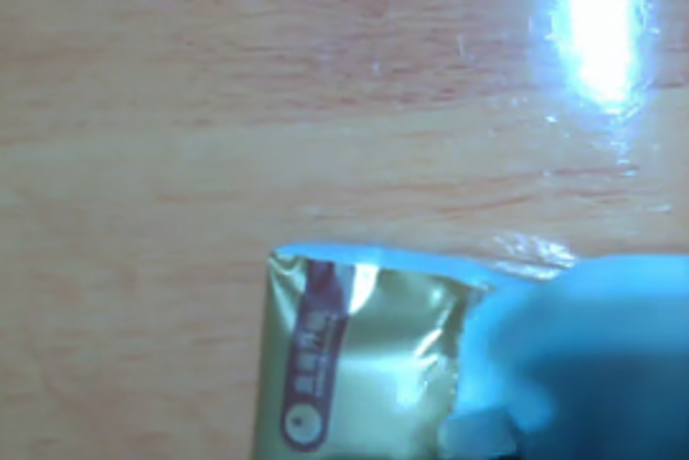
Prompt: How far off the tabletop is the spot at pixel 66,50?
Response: It's 0.000 metres up.

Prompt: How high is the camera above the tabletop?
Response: The camera is at 0.267 metres.

